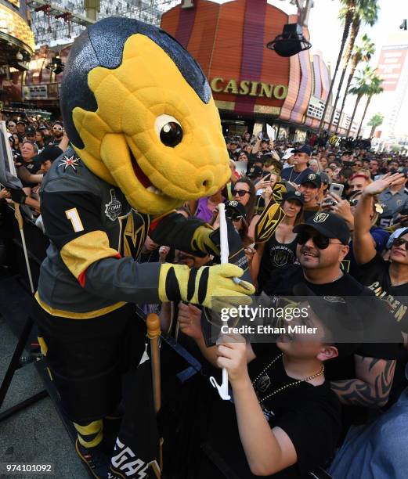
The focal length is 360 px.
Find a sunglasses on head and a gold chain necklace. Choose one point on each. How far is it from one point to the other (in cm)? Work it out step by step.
Sunglasses on head: at (315, 239), depth ≈ 124.7 cm
Gold chain necklace: at (286, 385), depth ≈ 87.9 cm
Gap across the image ≈ 39.8 cm
Depth gap = 124.7 - 87.9 = 36.8 cm
Total distance = √(gap across the image² + depth gap²) = √(39.8² + 36.8²) = 54.2 cm
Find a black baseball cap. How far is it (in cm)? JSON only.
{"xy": [333, 317], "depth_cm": 90.2}
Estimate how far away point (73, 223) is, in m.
0.771
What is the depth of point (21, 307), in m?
1.649
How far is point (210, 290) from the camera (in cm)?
69.0
